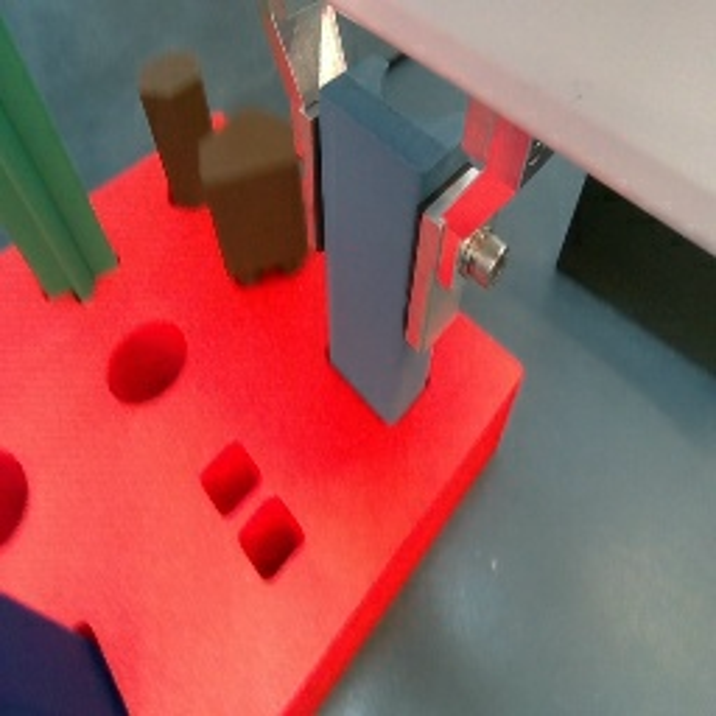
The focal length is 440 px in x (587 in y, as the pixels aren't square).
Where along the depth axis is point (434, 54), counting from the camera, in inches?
3.0 in.
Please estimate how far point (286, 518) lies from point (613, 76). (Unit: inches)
5.7 in.
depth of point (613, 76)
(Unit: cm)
6.0 cm.
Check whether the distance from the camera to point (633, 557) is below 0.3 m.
Yes.
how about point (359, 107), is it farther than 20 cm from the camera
No.
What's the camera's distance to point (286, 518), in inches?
6.7 in.
